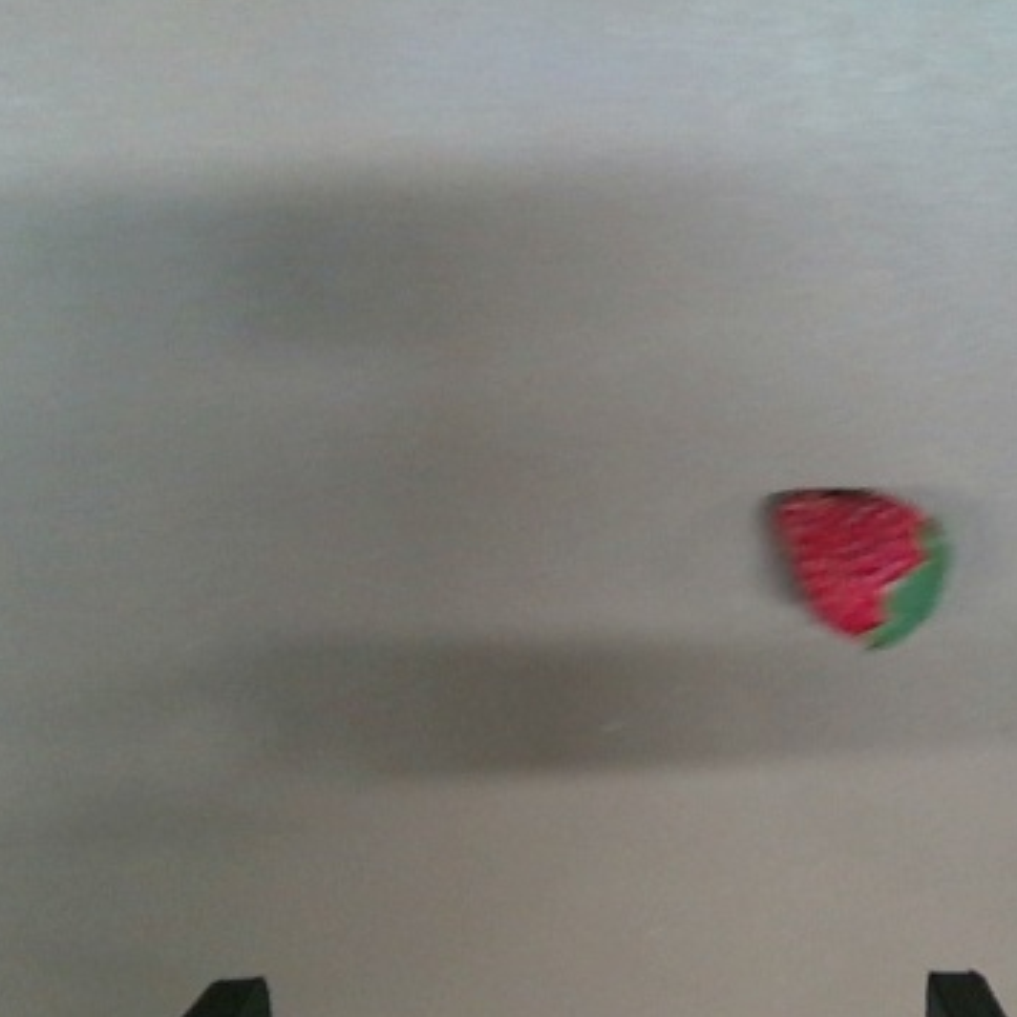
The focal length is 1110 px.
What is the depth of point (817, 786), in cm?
27.1
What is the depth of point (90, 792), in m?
0.27
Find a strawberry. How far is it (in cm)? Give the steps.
Position in the image: (869, 560)
Opposite edges: (792, 568), (946, 568)
Size in pixels = 946 − 792 = 154 px
Actual size ≈ 3.3 cm
Distance = focal length × actual size ÷ size in pixels = 1110 × 3.3 ÷ 154 = 23.8 cm
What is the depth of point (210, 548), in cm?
24.5
